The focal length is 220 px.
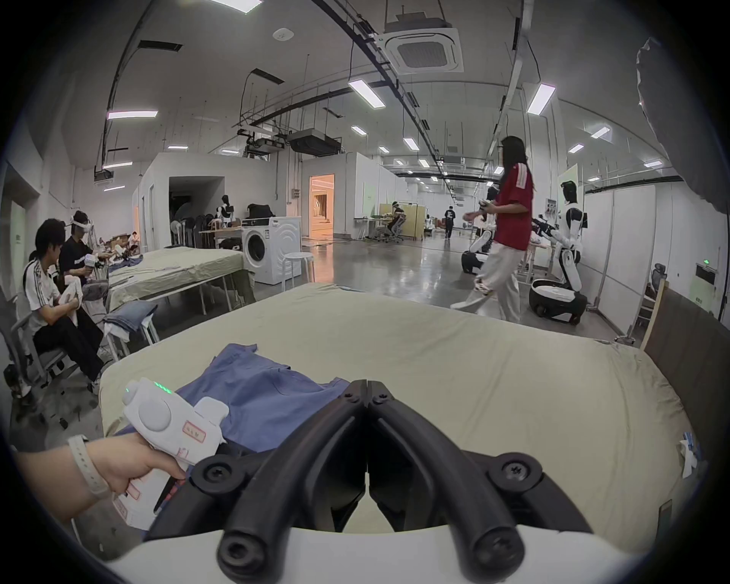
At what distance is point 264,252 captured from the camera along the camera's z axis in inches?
97.86

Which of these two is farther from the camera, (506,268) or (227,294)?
(227,294)

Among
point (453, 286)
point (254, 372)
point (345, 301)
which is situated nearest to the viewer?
point (254, 372)

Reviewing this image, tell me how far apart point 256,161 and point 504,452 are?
8.514m

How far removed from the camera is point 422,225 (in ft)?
22.585

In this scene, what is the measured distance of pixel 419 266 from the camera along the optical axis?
411.5 centimetres

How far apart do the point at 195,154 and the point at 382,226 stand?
6556 mm

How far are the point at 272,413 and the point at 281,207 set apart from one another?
8.013 metres

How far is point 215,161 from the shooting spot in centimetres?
477.4

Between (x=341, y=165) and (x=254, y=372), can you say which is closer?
(x=254, y=372)

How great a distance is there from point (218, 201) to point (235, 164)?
1362 millimetres

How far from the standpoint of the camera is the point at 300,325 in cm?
75.0

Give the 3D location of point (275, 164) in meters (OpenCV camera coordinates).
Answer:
(-3.274, -4.694, 6.629)

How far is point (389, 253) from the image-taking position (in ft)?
17.742

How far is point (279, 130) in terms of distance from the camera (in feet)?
17.159

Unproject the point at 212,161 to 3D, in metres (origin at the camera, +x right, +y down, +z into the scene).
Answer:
(-4.621, -3.951, 4.687)

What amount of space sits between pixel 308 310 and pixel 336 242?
6.311 metres

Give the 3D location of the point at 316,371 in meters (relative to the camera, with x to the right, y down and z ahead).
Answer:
(-0.124, 0.202, 0.523)

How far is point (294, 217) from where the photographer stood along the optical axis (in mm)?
2661

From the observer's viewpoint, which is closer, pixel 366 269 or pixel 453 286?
pixel 453 286

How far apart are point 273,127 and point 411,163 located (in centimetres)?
520.0

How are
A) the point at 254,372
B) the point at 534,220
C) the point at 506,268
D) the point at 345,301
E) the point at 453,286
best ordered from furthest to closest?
the point at 453,286, the point at 534,220, the point at 506,268, the point at 345,301, the point at 254,372

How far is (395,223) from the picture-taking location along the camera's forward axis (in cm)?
684.6
